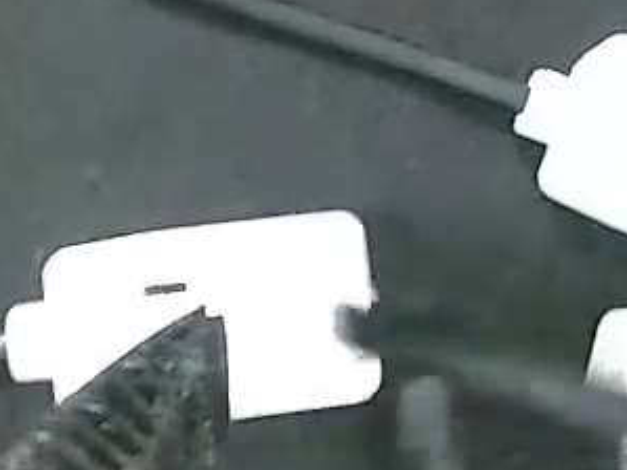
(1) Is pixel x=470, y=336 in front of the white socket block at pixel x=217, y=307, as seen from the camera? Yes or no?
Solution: no
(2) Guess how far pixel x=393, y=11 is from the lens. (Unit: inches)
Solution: about 6.6 in
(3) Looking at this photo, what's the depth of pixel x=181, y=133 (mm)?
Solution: about 162 mm
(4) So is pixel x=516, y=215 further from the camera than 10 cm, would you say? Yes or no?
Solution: yes
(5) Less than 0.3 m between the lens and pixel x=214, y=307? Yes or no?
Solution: yes
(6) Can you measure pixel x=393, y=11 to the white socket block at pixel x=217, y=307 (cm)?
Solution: about 6.5 cm
